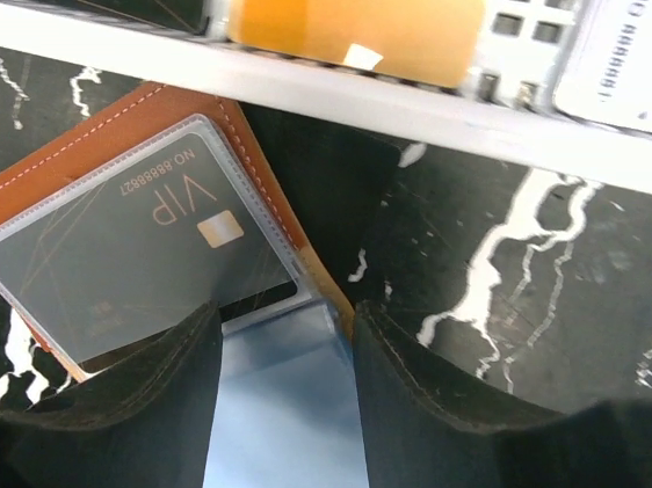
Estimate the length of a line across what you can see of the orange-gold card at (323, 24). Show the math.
Actual size ≈ 5.8 cm
Opposite edges: (229, 24), (480, 24)
Size in pixels = 480 − 229 = 251 px
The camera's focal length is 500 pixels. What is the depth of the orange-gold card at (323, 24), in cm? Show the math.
Depth = focal length × actual size / size in pixels = 500 × 5.8 / 251 = 11.6 cm
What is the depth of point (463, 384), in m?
0.086
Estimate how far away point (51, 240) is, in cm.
14.9
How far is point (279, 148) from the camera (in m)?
0.145
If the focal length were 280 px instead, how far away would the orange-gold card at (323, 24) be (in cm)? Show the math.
Depth = focal length × actual size / size in pixels = 280 × 5.8 / 251 = 6.5 cm
